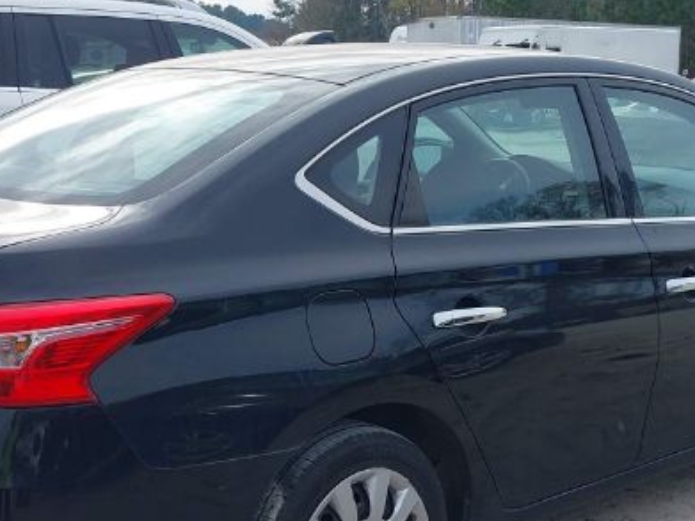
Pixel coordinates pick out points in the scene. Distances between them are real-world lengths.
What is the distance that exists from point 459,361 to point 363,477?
0.44m

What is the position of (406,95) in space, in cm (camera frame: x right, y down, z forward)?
(17, -47, 351)

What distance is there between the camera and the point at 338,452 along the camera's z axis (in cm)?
306

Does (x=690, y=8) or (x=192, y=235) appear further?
(x=690, y=8)

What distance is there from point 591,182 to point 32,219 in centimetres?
183

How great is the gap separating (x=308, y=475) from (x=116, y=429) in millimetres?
555

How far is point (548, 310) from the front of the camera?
361cm

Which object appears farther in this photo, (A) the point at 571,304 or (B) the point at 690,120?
(B) the point at 690,120

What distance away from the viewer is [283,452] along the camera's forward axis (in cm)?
294

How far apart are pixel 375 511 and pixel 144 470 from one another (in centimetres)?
74

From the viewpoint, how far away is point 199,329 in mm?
2807

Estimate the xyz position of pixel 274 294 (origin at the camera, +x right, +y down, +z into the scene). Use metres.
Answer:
(-0.18, 0.08, 2.96)

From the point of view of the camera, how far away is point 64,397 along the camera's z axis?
8.55ft

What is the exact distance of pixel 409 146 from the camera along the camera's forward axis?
345 centimetres

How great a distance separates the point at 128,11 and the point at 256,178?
547 centimetres

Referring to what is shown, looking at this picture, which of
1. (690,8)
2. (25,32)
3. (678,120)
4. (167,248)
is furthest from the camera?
(690,8)

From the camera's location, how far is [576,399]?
373 centimetres

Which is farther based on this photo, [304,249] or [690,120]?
[690,120]

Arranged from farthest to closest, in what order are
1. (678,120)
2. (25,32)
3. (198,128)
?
1. (25,32)
2. (678,120)
3. (198,128)

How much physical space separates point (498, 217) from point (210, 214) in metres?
1.01

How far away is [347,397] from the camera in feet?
10.1

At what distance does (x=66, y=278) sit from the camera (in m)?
2.68

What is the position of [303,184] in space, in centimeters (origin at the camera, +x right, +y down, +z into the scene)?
(-12, -20, 317)
